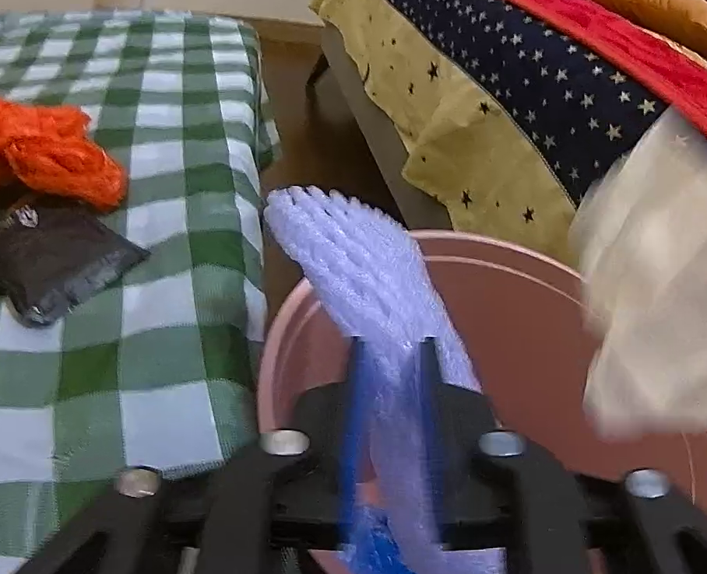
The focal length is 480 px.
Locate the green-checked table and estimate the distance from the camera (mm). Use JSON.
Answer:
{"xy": [28, 362], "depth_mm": 156}

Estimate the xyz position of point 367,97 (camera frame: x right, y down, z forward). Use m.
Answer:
(0.022, -0.320, 0.769)

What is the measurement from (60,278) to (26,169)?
0.217 feet

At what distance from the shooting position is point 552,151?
345 millimetres

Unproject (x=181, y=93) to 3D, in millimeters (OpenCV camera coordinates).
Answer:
(-132, -141, 324)

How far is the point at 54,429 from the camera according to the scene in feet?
0.462

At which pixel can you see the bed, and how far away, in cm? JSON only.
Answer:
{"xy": [550, 90], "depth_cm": 34.5}

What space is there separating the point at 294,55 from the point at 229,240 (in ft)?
4.560

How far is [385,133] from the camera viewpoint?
2.266 ft

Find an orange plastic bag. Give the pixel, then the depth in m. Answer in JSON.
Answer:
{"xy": [5, 160], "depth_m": 0.195}

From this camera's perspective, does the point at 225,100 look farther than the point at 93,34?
No

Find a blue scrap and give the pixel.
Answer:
(386,557)

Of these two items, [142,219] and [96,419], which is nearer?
[96,419]

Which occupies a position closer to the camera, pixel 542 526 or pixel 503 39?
pixel 542 526

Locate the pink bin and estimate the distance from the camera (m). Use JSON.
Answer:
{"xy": [518, 300], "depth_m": 0.310}

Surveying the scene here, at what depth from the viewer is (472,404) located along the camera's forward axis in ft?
0.307

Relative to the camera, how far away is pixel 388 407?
125mm

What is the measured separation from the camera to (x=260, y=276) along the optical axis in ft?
0.760

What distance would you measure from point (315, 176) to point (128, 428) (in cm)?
87.3

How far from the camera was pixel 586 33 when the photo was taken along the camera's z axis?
328 millimetres

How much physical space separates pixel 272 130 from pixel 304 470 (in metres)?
0.547

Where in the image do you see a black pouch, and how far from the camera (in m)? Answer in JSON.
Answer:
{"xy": [59, 261], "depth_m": 0.192}

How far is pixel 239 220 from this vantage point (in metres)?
0.236
